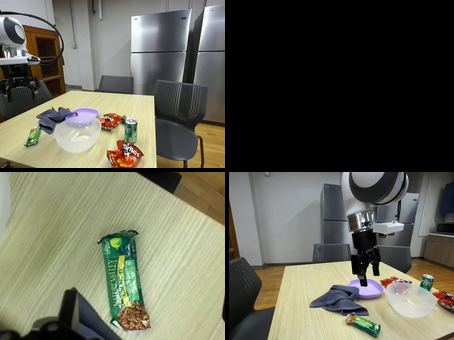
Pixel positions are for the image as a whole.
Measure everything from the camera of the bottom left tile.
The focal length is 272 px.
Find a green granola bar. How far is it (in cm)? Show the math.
Location: (124, 276)
Edge pixels: (117, 232), (130, 332)
Apparent size = sqrt((130 - 117)**2 + (332 - 232)**2) = 101 px
Real size ~ 13.1 cm
Distance from the camera = focal length * real size / apparent size = 272 * 13.1 / 101 = 35.3 cm
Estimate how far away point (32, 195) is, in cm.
36.0
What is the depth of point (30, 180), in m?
0.36
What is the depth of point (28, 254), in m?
0.37
